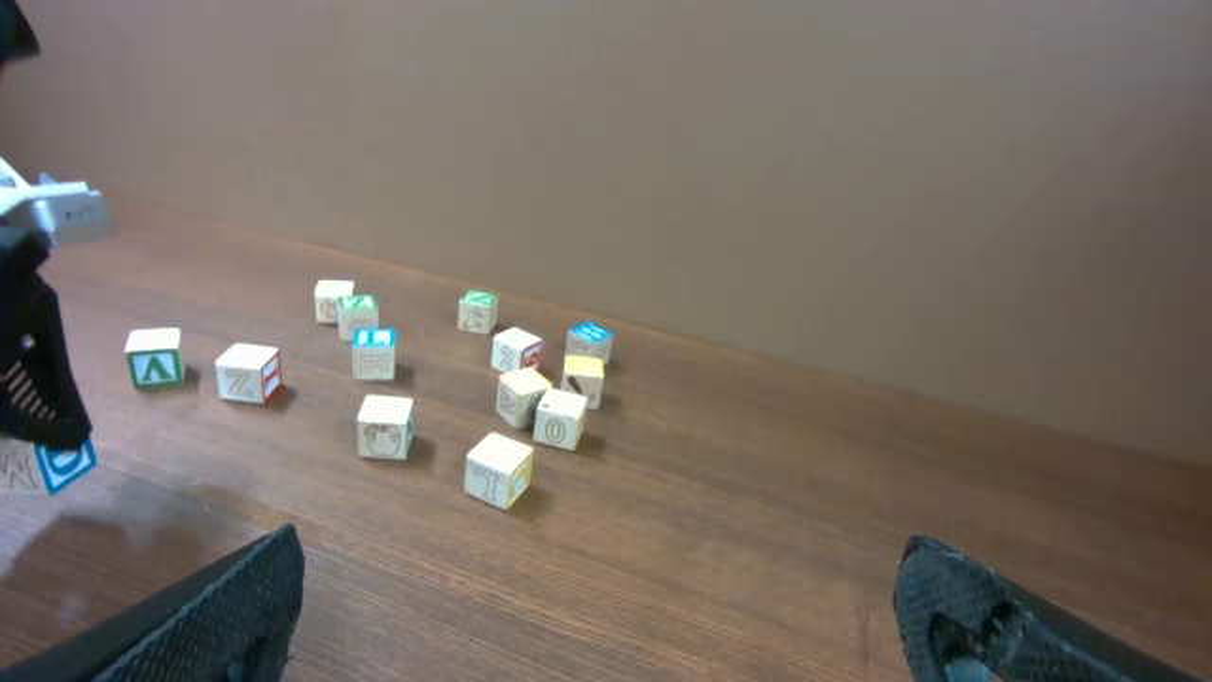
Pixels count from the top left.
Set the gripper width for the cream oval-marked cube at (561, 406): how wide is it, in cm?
approx. 3.3 centimetres
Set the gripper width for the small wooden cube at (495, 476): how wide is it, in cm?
approx. 4.0 centimetres
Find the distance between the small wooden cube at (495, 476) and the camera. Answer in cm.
approx. 35.8 centimetres
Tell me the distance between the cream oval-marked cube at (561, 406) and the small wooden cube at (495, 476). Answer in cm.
approx. 8.1 centimetres
